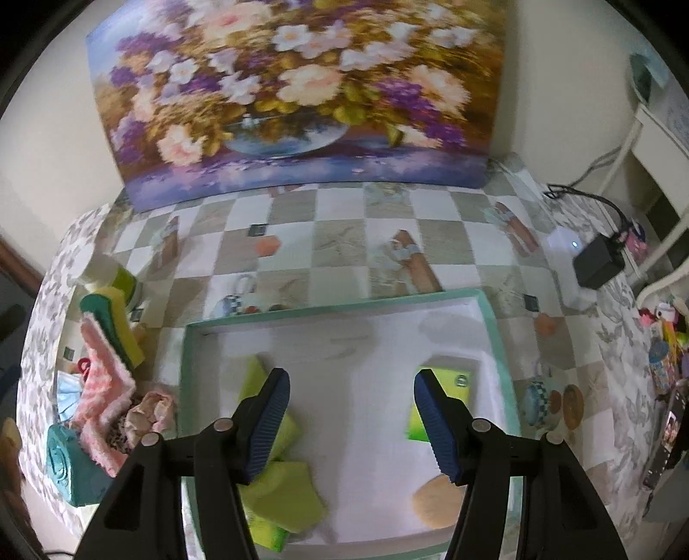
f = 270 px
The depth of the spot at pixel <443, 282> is 10.6 in.
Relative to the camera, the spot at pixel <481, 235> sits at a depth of 11.6 in.
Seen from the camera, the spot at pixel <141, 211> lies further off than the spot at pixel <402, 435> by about 5.8 in.
